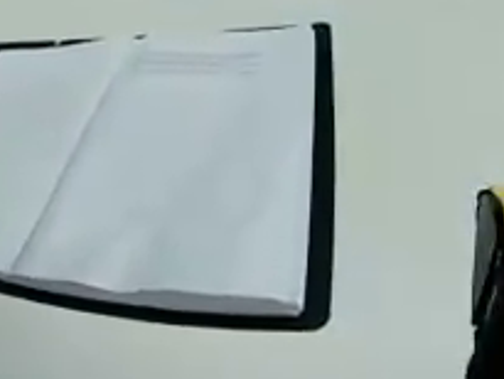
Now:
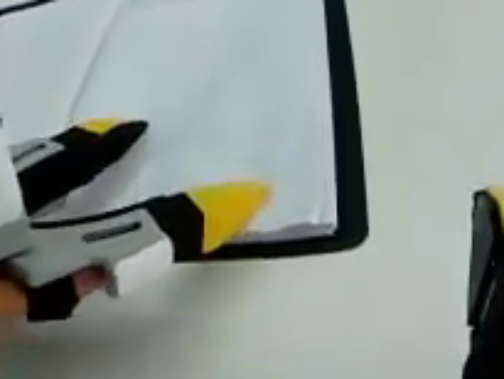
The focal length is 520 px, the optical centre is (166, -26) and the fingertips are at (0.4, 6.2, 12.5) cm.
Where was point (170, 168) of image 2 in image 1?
[154, 238]
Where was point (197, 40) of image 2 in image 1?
[192, 117]
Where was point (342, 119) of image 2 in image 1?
[319, 212]
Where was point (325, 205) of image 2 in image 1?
[295, 288]
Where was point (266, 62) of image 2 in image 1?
[255, 149]
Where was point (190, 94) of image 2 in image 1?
[180, 171]
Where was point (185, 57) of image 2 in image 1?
[179, 133]
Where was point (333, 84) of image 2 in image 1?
[313, 179]
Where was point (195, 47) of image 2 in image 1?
[189, 124]
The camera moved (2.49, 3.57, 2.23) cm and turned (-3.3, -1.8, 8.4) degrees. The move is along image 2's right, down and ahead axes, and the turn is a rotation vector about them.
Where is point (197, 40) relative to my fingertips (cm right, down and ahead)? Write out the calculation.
In image 1: (192, 117)
Lens distortion: too large to triangulate
Estimated depth ≈ 39.0 cm
Right of the camera = (x - centre x) * depth / focal length = (197 - 166) * 39.0 / 520 = 2.3 cm
Down from the camera = (y - centre y) * depth / focal length = (40 - (-26)) * 39.0 / 520 = 5.0 cm
From the fingertips = (right, down, depth) - fingertips = (2.3, 5.0, 39.0) - (0.4, 6.2, 12.5) = (1.9, -1.2, 26.5) cm
Between the fingers? no
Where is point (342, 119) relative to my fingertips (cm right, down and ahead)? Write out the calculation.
In image 1: (319, 212)
Lens distortion: too large to triangulate
Estimated depth ≈ 28.1 cm
Right of the camera ≈ 10.2 cm
Down from the camera ≈ 8.4 cm
From the fingertips = (right, down, depth) - fingertips = (10.2, 8.4, 28.1) - (0.4, 6.2, 12.5) = (9.8, 2.2, 15.6) cm
Between the fingers? no
